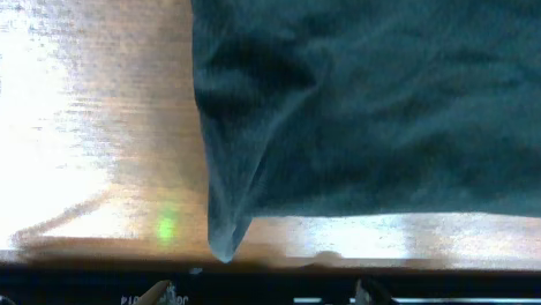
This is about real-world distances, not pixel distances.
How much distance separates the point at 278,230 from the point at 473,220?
12.4 centimetres

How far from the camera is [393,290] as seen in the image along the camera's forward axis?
28.3cm

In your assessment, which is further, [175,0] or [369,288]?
[175,0]

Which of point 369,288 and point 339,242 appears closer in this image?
point 369,288

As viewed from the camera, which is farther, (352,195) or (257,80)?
(352,195)

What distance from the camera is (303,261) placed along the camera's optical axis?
26.6 cm

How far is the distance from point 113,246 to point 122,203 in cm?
4.9

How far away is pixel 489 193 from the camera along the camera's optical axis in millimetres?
200

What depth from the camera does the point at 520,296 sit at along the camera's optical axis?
0.29 m

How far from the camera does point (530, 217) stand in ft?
0.78

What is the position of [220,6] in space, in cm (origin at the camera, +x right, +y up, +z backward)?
(-1.7, 5.0, -13.1)

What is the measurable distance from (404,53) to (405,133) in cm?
4.3

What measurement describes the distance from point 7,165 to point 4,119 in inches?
1.25

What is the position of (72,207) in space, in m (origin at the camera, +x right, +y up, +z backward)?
(-0.112, -0.031, -0.209)

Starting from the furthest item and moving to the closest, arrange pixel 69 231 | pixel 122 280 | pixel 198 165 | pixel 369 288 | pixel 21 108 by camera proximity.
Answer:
pixel 122 280 > pixel 69 231 > pixel 198 165 > pixel 21 108 > pixel 369 288

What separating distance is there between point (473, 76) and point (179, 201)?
15.7cm

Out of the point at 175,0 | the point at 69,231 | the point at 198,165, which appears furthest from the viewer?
the point at 69,231

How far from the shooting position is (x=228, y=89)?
0.15 meters

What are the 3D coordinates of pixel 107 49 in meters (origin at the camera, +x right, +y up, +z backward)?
(-0.061, 0.039, -0.142)

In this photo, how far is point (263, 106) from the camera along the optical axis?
150 millimetres

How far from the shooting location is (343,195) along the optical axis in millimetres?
189

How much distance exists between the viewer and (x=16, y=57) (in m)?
0.14

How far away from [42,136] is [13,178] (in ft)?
0.13
